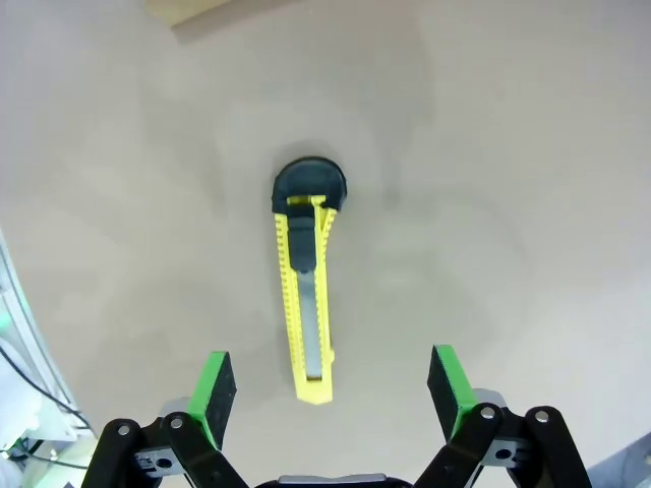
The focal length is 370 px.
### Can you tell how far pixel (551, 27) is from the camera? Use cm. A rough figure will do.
17 centimetres.

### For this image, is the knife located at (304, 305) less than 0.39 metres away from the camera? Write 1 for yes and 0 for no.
1

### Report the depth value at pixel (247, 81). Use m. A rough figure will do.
The depth is 0.17 metres.

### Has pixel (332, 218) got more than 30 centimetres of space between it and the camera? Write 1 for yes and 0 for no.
0

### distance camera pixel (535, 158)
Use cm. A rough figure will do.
Roughly 19 centimetres.

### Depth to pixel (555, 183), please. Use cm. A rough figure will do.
I'd say 19 centimetres.

